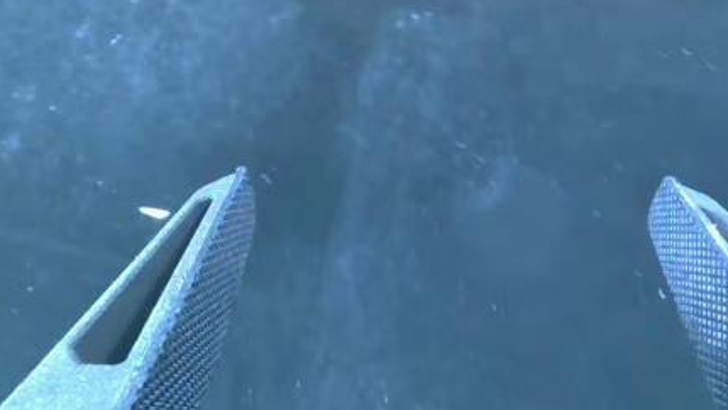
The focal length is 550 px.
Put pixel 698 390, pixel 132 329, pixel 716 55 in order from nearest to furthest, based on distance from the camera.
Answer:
pixel 132 329 < pixel 698 390 < pixel 716 55

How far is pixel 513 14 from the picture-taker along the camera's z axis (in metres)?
0.417

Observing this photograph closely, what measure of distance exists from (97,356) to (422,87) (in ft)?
1.155

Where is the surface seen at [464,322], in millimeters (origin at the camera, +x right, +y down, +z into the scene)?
(69, 80, 367)

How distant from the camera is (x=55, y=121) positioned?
0.446 meters

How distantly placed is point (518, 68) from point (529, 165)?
0.076 metres

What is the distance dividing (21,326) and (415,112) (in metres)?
0.321

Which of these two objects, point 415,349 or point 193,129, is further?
point 193,129

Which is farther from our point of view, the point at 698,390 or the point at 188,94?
the point at 188,94

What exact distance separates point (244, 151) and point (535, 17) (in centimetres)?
24.2

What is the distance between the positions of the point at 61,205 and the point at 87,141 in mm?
52

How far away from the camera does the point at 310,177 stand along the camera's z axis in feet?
1.330

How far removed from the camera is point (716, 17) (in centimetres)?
39.4

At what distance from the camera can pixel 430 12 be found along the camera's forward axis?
426mm

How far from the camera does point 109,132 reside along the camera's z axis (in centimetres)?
43.7

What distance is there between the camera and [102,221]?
419 millimetres

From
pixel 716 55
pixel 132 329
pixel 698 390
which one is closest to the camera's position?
pixel 132 329

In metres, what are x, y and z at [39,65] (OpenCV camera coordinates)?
(-0.256, -0.111, 0.461)

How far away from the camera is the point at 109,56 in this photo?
454 millimetres

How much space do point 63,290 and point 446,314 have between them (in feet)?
0.898

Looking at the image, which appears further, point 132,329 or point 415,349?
point 415,349

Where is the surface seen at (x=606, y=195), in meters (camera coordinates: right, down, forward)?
(0.172, -0.007, 0.374)

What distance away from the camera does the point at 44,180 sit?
0.434m
